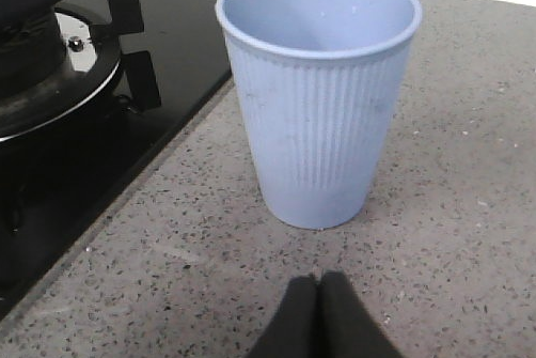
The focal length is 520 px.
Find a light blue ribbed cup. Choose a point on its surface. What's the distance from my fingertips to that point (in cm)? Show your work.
Where the fingertips would meet: at (325, 313), depth ≈ 11.7 cm
Light blue ribbed cup: at (319, 35), depth ≈ 25.8 cm
Ahead = object depth - fingertip depth = 25.8 - 11.7 = 14.1 cm
Right of the fingertips ≈ -0.2 cm
Down from the fingertips ≈ -9.9 cm
Total distance = sqrt(ahead^2 + right^2 + down^2) = sqrt(14.1^2 + (-0.2)^2 + (-9.9)^2) = 17.2 cm
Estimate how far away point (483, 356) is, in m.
0.214
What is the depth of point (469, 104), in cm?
34.8
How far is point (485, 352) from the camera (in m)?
0.215
